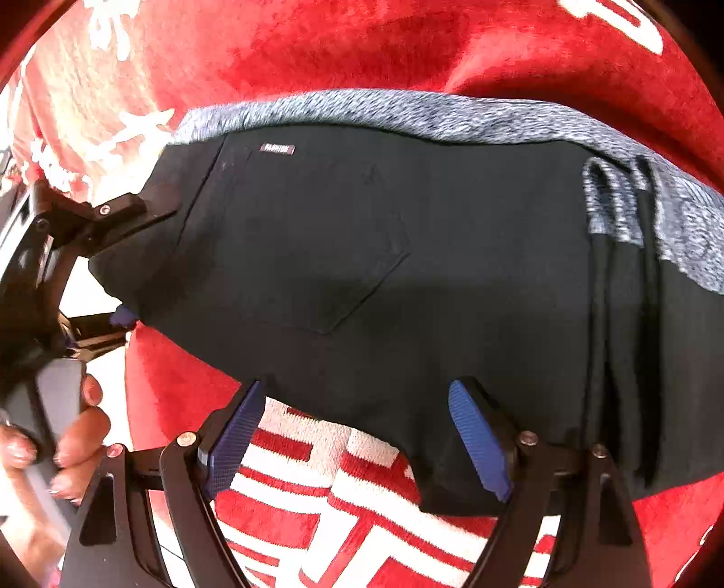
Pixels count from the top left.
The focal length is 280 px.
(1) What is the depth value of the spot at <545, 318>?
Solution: 11.8 centimeters
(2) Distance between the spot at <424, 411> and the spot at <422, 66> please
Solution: 22.9 centimeters
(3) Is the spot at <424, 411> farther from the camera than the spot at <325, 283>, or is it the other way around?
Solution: the spot at <325, 283>
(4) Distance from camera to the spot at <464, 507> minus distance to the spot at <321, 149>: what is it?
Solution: -5.6 centimeters
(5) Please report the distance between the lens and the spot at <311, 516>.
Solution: 12.6 centimeters
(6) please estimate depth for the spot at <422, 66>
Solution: 14.6 centimeters
